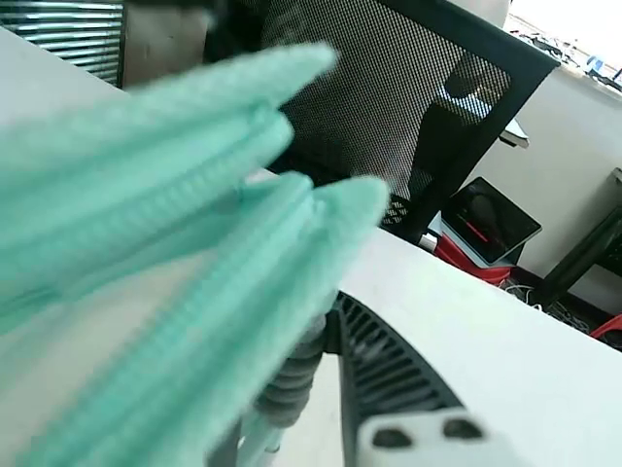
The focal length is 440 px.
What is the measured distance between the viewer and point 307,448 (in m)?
0.239

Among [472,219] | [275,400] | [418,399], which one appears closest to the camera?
[418,399]

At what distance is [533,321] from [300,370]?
1.309 feet

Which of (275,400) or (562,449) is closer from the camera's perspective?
(275,400)

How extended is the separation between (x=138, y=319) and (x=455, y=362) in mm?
240

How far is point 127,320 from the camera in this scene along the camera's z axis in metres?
0.253

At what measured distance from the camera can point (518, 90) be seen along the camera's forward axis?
1.824 feet

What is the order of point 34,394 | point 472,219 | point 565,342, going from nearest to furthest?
point 34,394 → point 565,342 → point 472,219

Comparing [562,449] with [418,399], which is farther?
[562,449]

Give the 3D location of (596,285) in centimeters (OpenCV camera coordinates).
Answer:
(142.9, 26.8, 227.9)

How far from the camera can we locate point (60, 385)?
209 millimetres

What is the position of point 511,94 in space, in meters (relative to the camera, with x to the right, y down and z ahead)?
(0.243, -0.177, 0.560)

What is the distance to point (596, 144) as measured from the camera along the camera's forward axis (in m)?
2.018

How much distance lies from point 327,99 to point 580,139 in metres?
1.835

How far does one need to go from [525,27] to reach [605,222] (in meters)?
0.967

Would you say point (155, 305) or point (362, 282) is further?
point (362, 282)

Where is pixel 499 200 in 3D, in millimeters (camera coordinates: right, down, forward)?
(620, -114, 1525)

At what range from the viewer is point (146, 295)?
0.273m

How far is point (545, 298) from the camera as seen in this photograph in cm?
226.8

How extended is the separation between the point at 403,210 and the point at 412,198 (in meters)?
0.029

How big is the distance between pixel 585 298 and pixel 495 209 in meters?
1.213

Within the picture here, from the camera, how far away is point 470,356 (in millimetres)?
366

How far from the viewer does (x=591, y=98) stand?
193.9cm
